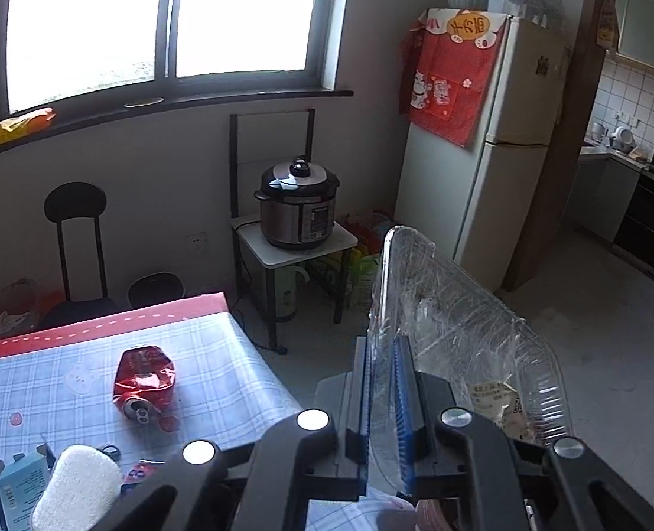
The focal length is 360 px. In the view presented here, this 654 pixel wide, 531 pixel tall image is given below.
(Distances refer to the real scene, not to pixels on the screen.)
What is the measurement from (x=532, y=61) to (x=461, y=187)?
595 millimetres

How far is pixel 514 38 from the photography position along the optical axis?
37.40 inches

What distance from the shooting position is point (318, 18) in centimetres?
131.8

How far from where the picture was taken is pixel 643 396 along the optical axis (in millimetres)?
1175

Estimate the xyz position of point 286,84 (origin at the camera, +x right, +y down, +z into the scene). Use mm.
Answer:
(-193, -767, 1419)

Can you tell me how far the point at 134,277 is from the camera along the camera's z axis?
135.1 cm

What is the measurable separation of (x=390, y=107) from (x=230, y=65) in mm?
767

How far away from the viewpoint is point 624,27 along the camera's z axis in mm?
1758

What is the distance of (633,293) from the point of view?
1.889 m

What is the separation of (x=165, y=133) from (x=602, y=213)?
10.179 feet

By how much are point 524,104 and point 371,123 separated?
70.0 centimetres

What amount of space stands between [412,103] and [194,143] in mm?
927

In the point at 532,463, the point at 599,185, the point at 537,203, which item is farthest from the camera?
the point at 599,185

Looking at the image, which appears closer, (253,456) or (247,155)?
(253,456)

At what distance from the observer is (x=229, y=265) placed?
1.604 m

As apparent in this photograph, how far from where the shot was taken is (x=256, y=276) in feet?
4.700

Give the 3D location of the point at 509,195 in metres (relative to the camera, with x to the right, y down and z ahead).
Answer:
(0.776, -0.302, 1.401)

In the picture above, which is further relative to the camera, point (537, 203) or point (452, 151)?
point (537, 203)

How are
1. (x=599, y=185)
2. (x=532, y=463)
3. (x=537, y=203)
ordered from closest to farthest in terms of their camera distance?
(x=532, y=463)
(x=537, y=203)
(x=599, y=185)

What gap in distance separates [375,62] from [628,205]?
2332 mm

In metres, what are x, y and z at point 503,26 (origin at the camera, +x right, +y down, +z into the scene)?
(0.586, -0.849, 0.966)

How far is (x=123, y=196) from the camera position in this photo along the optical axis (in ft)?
3.824

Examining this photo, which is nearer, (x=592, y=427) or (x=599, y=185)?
(x=592, y=427)
